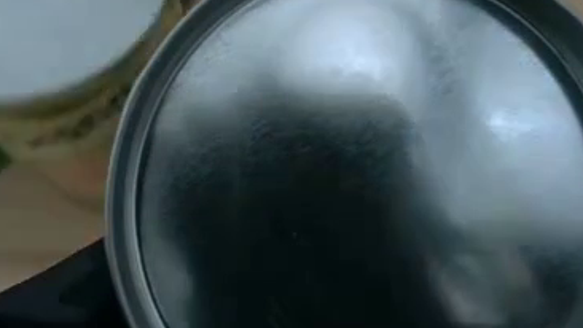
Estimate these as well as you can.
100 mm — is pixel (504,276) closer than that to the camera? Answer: yes
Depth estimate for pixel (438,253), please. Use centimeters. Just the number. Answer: 7.1
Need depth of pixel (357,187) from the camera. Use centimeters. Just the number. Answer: 7.4
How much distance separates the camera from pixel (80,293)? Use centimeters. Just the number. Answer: 6.4
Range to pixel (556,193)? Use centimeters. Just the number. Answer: 7.0
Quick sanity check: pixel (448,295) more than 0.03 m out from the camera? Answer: yes
